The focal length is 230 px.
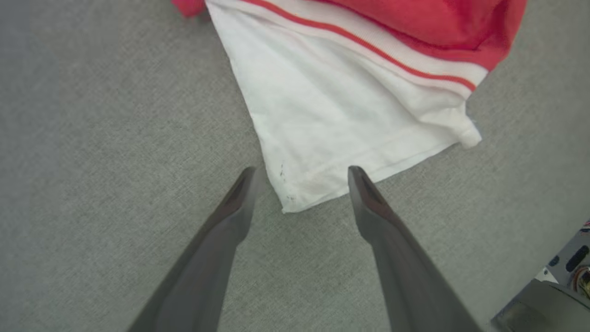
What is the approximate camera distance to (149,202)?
0.137m

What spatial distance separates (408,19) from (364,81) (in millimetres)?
36

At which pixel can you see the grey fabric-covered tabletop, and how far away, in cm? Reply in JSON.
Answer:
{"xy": [115, 138], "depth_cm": 13.6}

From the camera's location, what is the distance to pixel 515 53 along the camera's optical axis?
14.1 cm

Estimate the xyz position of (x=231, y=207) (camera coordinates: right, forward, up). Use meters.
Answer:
(-0.022, 0.080, -0.018)

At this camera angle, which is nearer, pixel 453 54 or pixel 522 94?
pixel 453 54

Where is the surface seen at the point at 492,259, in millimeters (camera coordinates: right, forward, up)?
(142, 155, -73)

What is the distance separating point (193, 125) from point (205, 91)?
22 mm

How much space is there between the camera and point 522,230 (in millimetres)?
154

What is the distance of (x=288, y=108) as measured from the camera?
13.6 centimetres

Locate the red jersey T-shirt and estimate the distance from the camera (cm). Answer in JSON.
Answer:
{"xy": [351, 91], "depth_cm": 13.2}

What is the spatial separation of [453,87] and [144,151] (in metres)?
0.179

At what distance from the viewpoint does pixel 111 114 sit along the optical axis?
0.136 m

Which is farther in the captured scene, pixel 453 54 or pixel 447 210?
pixel 447 210

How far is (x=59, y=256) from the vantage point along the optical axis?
5.48 inches

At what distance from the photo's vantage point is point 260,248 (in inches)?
5.55

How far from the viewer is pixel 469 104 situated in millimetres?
141

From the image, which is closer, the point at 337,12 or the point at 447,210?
the point at 337,12

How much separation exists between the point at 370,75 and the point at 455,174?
86mm
